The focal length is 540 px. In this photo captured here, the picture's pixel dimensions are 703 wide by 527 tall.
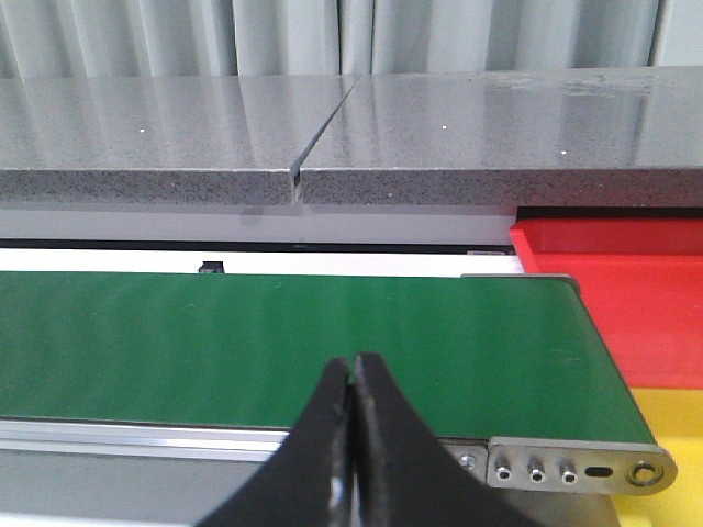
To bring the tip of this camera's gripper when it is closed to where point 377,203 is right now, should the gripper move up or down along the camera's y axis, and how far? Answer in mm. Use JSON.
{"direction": "up", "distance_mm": 80}

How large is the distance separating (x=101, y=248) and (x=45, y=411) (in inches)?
14.61

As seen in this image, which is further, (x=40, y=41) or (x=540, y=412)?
(x=40, y=41)

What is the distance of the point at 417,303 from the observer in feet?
1.165

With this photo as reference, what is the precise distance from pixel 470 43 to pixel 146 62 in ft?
2.209

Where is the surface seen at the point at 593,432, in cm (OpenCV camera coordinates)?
(11.3, 8.4, 25.2)

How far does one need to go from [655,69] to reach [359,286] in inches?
35.05

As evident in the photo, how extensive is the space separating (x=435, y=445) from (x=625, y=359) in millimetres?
382

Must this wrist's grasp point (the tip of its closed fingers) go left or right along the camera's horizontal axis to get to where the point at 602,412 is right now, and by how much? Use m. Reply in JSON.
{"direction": "right", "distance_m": 0.120}

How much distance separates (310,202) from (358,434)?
47.0 cm

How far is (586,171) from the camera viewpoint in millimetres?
501

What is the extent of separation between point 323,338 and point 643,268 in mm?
357

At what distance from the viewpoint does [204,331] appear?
1.105ft

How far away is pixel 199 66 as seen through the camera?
3.806 feet

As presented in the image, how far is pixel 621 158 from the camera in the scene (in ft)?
1.718

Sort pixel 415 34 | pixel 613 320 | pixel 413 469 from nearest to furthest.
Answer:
pixel 413 469 → pixel 613 320 → pixel 415 34

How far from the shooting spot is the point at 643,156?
0.524 metres

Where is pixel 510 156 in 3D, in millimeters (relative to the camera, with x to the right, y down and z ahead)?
(163, -95, 546)

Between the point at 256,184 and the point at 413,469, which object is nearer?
the point at 413,469

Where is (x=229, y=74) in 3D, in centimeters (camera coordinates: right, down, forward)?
(-25.3, -37.6, 115.3)

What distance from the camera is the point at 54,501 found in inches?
11.83

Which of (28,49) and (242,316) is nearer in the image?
(242,316)

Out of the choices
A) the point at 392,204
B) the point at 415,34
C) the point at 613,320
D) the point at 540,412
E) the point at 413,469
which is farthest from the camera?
the point at 415,34

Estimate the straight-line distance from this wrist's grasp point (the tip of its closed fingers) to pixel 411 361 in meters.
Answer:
0.191

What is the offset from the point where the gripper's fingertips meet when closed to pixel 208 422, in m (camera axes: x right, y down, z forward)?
(-0.072, 0.053, 0.152)

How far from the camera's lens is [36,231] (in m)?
0.618

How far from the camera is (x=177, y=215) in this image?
588 millimetres
